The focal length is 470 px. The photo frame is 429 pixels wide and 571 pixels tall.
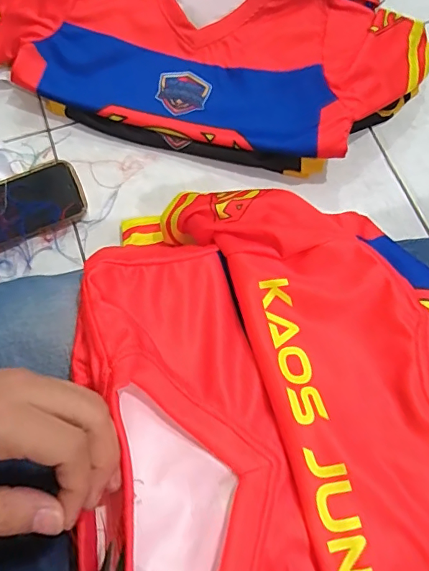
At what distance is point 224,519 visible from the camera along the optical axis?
1.018ft

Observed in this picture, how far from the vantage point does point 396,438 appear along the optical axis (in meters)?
0.318

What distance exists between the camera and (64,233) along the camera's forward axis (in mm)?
540

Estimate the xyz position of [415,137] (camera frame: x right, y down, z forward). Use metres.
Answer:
(0.251, -0.188, 0.582)

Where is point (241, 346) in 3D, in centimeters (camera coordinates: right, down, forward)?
(1.9, 4.3, 36.1)

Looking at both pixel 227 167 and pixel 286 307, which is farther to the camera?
pixel 227 167

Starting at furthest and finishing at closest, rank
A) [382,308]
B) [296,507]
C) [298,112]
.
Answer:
[298,112] > [382,308] > [296,507]

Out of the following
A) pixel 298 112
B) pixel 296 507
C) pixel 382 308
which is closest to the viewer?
pixel 296 507

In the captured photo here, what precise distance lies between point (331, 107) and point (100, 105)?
27.7 centimetres

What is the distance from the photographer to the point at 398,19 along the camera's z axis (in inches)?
21.31

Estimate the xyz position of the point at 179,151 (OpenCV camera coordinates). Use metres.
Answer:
(-0.044, -0.169, 0.561)

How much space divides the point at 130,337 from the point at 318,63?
0.407 m

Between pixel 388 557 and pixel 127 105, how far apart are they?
0.497 meters

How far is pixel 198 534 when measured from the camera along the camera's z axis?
1.005 feet

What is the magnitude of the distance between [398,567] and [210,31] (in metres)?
0.563

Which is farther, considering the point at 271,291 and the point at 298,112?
the point at 298,112

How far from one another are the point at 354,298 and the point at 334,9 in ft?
1.287

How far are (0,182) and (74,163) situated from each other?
92 millimetres

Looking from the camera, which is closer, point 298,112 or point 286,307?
point 286,307

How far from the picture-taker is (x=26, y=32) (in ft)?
1.758

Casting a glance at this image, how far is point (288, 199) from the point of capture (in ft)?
1.385

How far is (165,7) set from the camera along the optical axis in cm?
55.8

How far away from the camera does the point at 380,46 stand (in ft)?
1.735
